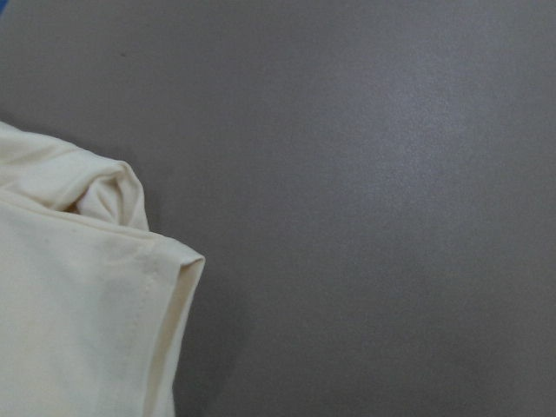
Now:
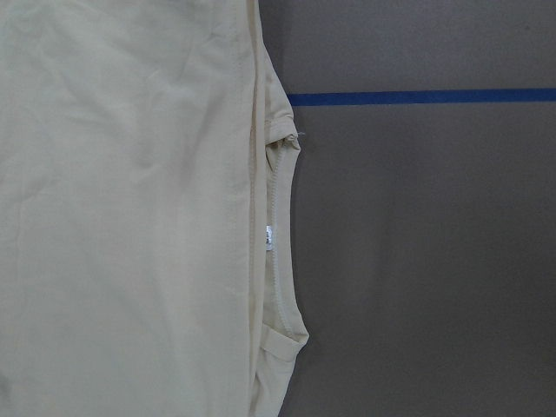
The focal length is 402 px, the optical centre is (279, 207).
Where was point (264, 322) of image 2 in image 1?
out of view
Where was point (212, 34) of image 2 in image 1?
[90, 326]
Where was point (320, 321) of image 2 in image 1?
out of view
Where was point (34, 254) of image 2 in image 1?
out of view
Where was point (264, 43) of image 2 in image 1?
[175, 382]
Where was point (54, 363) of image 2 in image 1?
out of view
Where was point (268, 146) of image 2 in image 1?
out of view
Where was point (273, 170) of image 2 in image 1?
out of view
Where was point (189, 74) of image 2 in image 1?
[16, 391]
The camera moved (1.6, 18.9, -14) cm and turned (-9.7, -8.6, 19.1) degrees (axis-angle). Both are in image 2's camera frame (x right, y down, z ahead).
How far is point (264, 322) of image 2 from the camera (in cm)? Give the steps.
In image 1: out of view, so can't triangulate
Estimated depth ≈ 33.2 cm
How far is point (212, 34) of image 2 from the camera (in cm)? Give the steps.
In image 1: (90, 326)
Lens distortion: small
Without the rotation = (90, 326) rotated by (9.7, 8.6, -19.1) degrees = (198, 292)
Shift in y = 292 − 34 = 258 px
Pixels from centre = 292 − 207 = 85 px
Depth = (focal length × move down − pixels from centre × move ahead) / shift = (402 × 18.9 − 85 × (-14)) / 258 = (7597.8 − (-1190)) / 258 = 8787.8 / 258 = 34.1 cm
